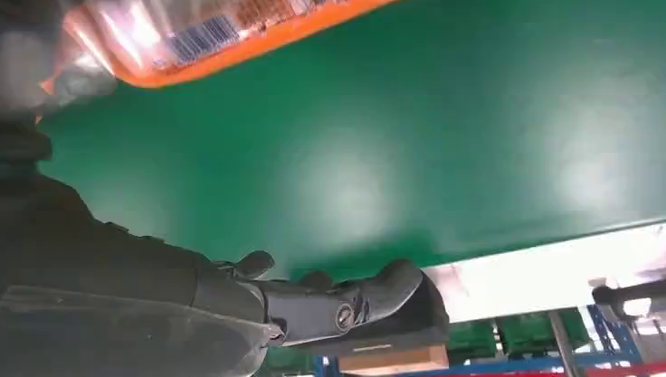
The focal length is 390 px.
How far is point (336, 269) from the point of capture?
0.59 m

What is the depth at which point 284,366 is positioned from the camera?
2229mm

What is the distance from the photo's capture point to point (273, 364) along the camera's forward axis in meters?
2.24

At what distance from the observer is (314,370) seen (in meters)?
2.21

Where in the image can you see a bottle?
(234,10)
